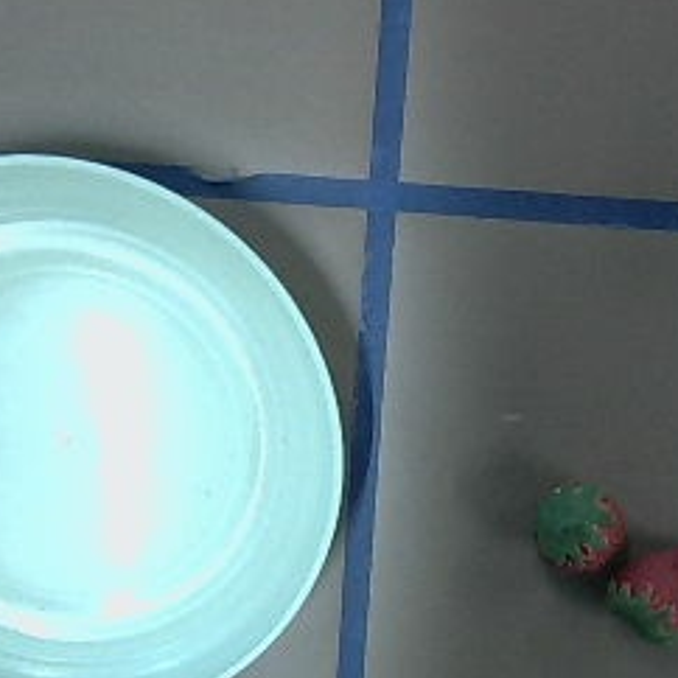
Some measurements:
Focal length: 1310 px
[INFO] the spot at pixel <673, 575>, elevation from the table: 0.9 in
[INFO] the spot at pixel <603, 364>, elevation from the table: 0.0 in
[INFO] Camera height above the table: 17.3 in
